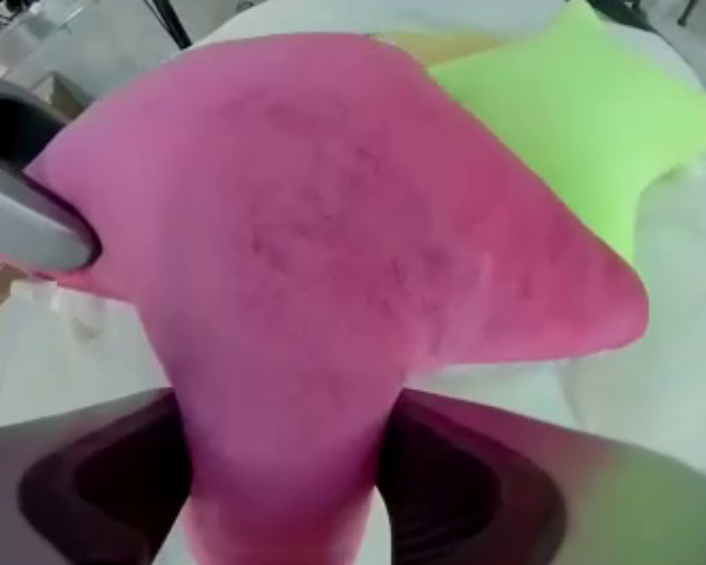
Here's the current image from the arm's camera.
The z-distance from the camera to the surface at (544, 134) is 25.2 centimetres.
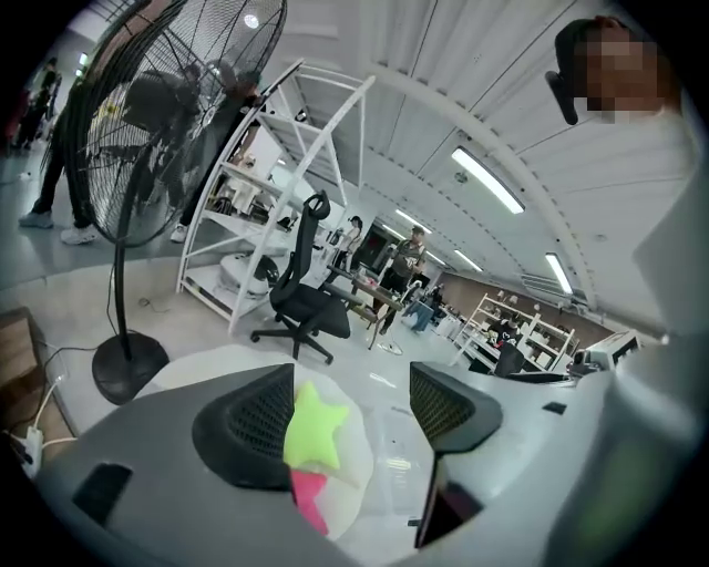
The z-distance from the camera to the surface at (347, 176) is 242.7 centimetres.
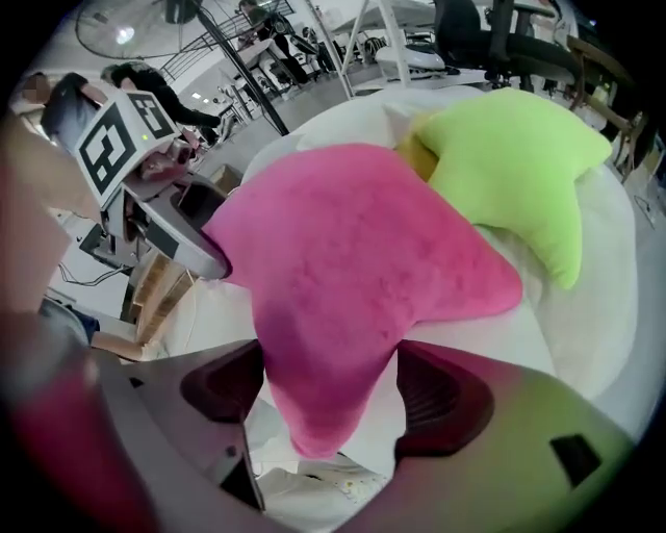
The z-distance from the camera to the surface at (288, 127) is 92.3 centimetres.
